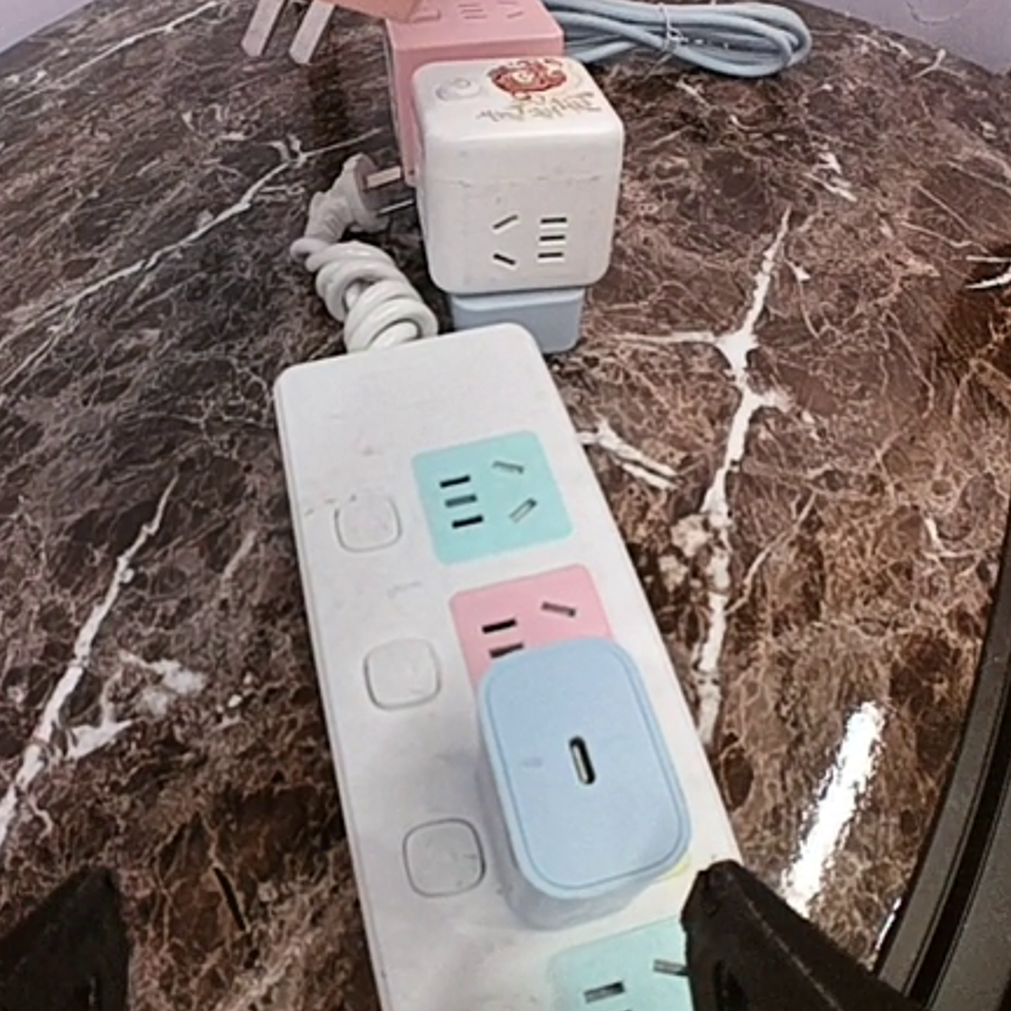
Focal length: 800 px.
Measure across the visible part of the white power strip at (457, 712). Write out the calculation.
Actual span ~ 7.6 cm
Edge pixels: (332, 737), (672, 671)
Span in the image = sqrt((672 - 332)**2 + (737 - 671)**2) = 346 px
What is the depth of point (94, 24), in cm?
52.6
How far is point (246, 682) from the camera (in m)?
0.21
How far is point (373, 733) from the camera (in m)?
0.17
